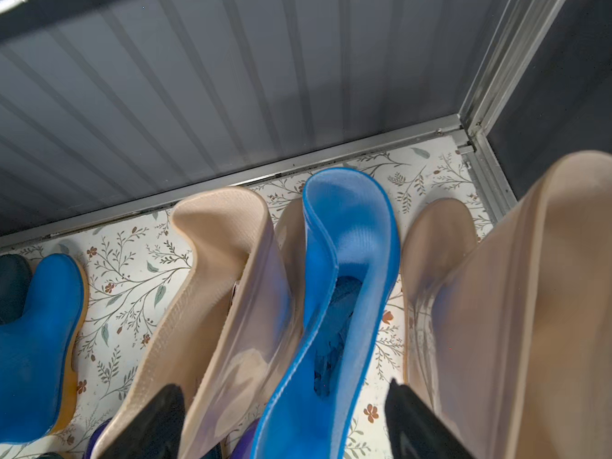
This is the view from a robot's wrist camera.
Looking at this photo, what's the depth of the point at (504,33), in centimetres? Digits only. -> 38.4
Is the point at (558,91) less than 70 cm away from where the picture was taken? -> yes
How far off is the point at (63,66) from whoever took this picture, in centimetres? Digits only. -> 31.0
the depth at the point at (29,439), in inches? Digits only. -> 14.1
